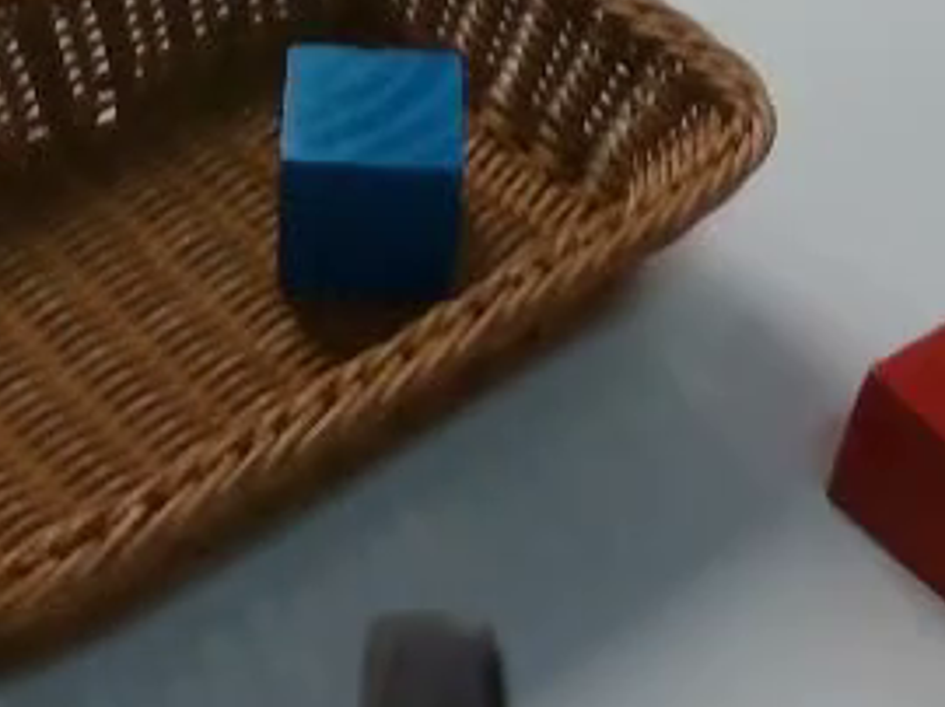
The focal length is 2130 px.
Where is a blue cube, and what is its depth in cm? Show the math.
Location: (372, 169)
Edges: (372, 47), (372, 302)
Apparent size = 302 − 47 = 255 px
Real size ≈ 7.3 cm
Depth = focal length × real size / apparent size = 2130 × 7.3 / 255 = 61.0 cm
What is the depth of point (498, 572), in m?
0.551
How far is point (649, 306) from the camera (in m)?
0.625
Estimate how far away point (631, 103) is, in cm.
62.5
